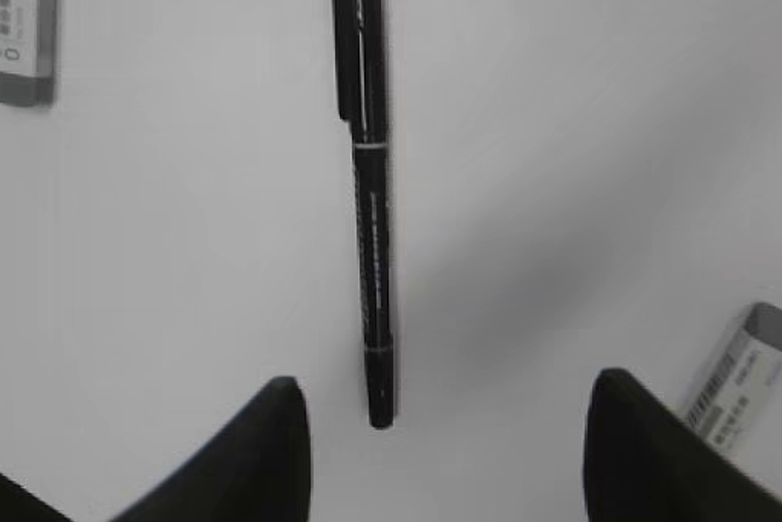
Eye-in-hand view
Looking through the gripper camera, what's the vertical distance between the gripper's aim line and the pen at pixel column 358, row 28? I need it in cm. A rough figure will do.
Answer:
5 up
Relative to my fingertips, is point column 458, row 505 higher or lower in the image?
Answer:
lower
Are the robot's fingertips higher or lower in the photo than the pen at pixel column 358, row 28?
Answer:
lower
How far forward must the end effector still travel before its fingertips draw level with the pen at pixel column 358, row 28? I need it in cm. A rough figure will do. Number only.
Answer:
11
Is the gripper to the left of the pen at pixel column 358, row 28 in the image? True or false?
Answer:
false
